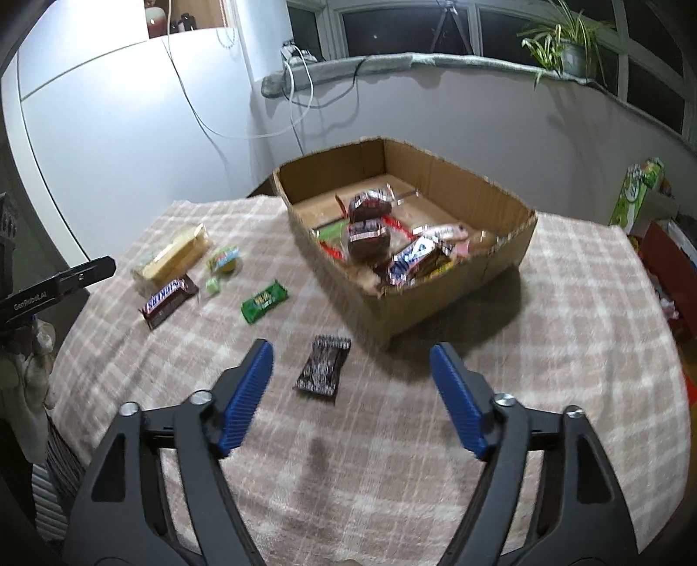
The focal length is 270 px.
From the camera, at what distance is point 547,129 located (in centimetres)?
45.4

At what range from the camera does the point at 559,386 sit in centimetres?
13.4

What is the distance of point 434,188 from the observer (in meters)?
0.296

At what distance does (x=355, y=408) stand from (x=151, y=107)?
2.021 feet

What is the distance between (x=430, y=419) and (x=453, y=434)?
0.018m

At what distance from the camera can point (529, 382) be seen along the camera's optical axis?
5.69 inches

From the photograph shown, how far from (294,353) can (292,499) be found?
0.109m

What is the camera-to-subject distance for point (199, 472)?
42mm

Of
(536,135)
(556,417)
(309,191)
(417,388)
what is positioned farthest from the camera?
(536,135)

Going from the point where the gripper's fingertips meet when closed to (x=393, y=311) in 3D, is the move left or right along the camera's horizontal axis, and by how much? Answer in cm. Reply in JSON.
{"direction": "right", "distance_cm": 2.4}

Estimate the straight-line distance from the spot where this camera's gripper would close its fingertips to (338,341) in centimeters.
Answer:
6.8

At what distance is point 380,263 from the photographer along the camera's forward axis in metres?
0.220

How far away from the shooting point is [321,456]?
13.5 centimetres

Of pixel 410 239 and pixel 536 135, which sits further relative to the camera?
pixel 536 135

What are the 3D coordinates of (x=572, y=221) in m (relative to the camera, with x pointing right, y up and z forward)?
(0.288, 0.069, 0.255)

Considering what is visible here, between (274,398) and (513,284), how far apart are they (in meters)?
0.217

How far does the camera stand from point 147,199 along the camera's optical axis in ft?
1.338

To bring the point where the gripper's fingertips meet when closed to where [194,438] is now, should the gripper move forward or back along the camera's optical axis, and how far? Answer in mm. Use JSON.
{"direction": "back", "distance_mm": 78}

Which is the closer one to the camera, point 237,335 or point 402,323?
point 402,323

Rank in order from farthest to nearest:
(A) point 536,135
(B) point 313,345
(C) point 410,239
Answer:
(A) point 536,135
(C) point 410,239
(B) point 313,345

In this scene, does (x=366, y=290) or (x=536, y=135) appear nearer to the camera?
(x=366, y=290)

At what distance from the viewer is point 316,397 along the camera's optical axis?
0.545 ft

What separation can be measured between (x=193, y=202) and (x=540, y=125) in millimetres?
854

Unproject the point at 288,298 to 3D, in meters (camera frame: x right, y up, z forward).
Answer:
(-0.055, -0.021, 0.236)

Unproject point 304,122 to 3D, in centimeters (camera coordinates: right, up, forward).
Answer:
(-13.0, 43.0, 66.4)

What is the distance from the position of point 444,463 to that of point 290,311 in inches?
6.62

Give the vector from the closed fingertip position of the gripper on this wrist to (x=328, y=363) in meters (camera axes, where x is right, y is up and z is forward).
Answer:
(-0.016, -0.024, 0.047)
